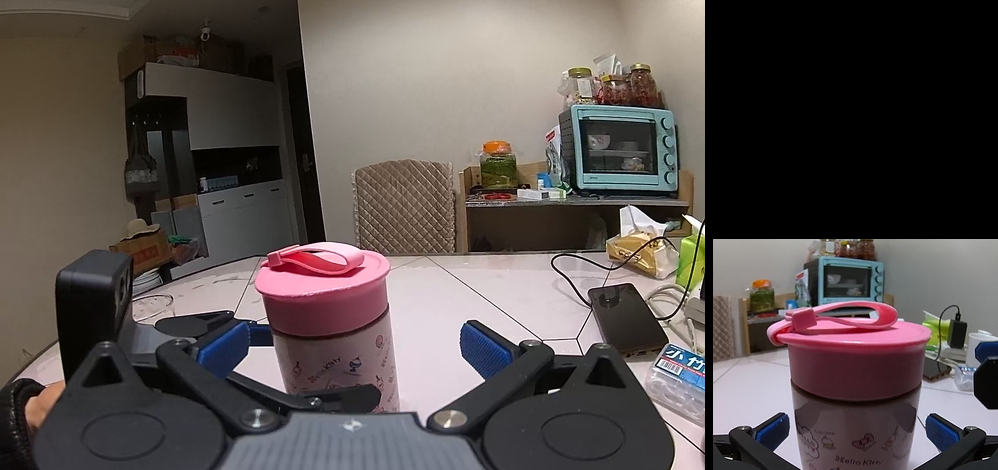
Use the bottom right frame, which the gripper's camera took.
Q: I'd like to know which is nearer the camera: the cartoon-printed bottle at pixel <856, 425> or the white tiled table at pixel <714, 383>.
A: The cartoon-printed bottle.
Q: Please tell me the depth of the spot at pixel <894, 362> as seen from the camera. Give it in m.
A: About 0.092 metres.
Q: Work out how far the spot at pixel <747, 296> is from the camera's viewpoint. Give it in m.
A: About 1.111 metres.
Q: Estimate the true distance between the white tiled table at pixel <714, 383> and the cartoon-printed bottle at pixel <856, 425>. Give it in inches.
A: About 15.2 inches.
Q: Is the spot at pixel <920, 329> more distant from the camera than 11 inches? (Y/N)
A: N.
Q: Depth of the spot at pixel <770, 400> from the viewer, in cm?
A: About 31.3 centimetres.
